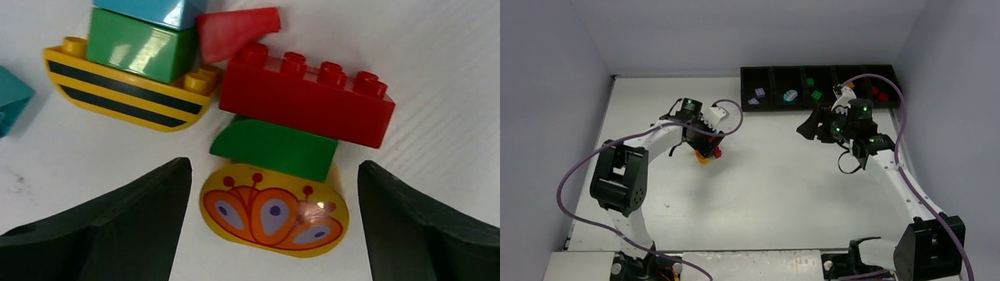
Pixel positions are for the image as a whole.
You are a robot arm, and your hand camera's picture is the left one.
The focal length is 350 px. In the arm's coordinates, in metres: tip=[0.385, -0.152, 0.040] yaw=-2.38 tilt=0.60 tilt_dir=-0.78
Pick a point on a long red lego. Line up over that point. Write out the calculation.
Long red lego: at (306, 94)
Going straight down, the gripper lands at: (271, 167)
Offset right in the image ≈ 0.014 m
Offset up in the image ≈ 0.034 m
Image right, in the arm's axes = (cos(yaw), sin(yaw)) = (cos(-2.38), sin(-2.38)) = (-0.724, -0.690)
Image up, in the arm's axes = (-sin(yaw), cos(yaw)) = (0.690, -0.724)
Move = offset right × image right + offset up × image up = 0.014 × (-0.724, -0.690) + 0.034 × (0.690, -0.724) = (0.013, -0.034) m
New position = tip + move = (0.385, -0.152) + (0.013, -0.034) = (0.398, -0.186) m
Distance to move = √(0.013² + (-0.034)²) = 0.036 m
Lined up before moving (within 0.02 m)? 0.036 ≥ 0.02, so no
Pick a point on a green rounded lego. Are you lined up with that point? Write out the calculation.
Green rounded lego: at (275, 150)
Going straight down, the gripper lands at: (271, 167)
Offset right in the image ≈ 0.003 m
Offset up in the image ≈ 0.011 m
Image right, in the arm's axes = (cos(yaw), sin(yaw)) = (cos(-2.38), sin(-2.38)) = (-0.724, -0.690)
Image up, in the arm's axes = (-sin(yaw), cos(yaw)) = (0.690, -0.724)
Move = offset right × image right + offset up × image up = 0.003 × (-0.724, -0.690) + 0.011 × (0.690, -0.724) = (0.005, -0.010) m
New position = tip + move = (0.385, -0.152) + (0.005, -0.010) = (0.390, -0.162) m
Distance to move = √(0.005² + (-0.010)²) = 0.011 m
Lined up (within 0.02 m)? 0.011 < 0.02, so yes
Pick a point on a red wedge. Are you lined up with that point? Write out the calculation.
Red wedge: at (236, 32)
Going straight down, the gripper lands at: (271, 167)
Offset right in the image ≈ -0.014 m
Offset up in the image ≈ 0.055 m
Image right, in the arm's axes = (cos(yaw), sin(yaw)) = (cos(-2.38), sin(-2.38)) = (-0.724, -0.690)
Image up, in the arm's axes = (-sin(yaw), cos(yaw)) = (0.690, -0.724)
Move = offset right × image right + offset up × image up = -0.014 × (-0.724, -0.690) + 0.055 × (0.690, -0.724) = (0.048, -0.030) m
New position = tip + move = (0.385, -0.152) + (0.048, -0.030) = (0.433, -0.182) m
Distance to move = √(0.048² + (-0.030)²) = 0.057 m
Lined up (within 0.02 m)? 0.057 ≥ 0.02, so no
